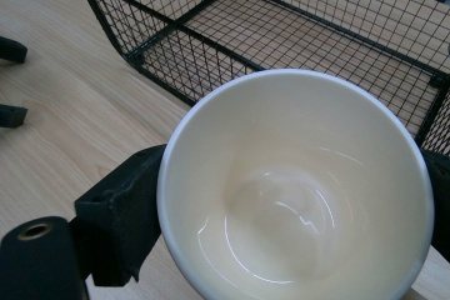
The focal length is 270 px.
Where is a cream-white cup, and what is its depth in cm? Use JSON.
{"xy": [276, 129], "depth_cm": 10.2}
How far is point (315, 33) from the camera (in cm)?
34.5
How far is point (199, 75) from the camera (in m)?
0.304
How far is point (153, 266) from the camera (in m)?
0.210
